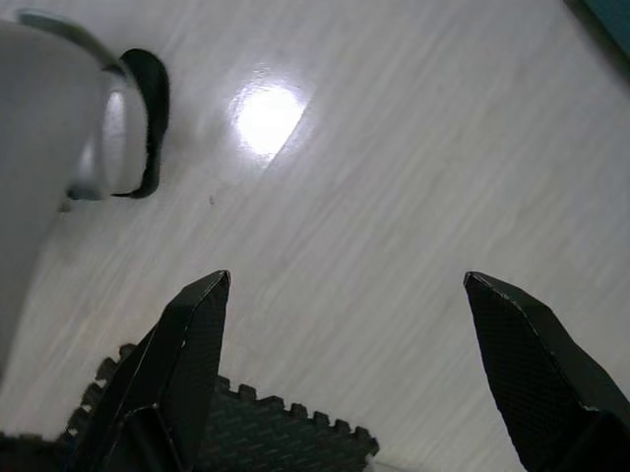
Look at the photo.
- Which has the larger distance to the camera, the surface at (562,423) or the surface at (481,106)?
A) the surface at (562,423)
B) the surface at (481,106)
- B)
- Where along the depth axis is the surface at (254,124), counting from the camera?
A) 41 centimetres
B) 81 centimetres
C) 58 centimetres
- C)
- How far does the surface at (136,230) lie from the point of view of this shot?
A) 58 centimetres
B) 84 centimetres
C) 40 centimetres
- A)
- Is the surface at (498,80) in excess of 130 centimetres from the lens?
A) No
B) Yes
- A)
- What's the distance to the surface at (97,379) from the camera position?
A) 61 centimetres
B) 28 centimetres
C) 13 centimetres
- A)
